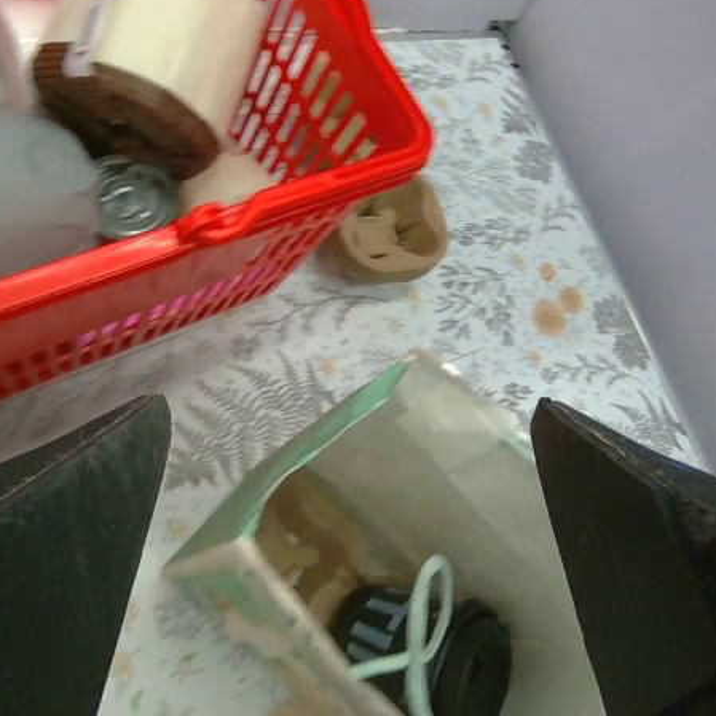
The close paper bag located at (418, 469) lies ahead of the gripper tips, along the gripper axis, by 0.07 m.
The close paper bag lies to the gripper's right.
The distance between the lens and the black cup is 0.36 m.
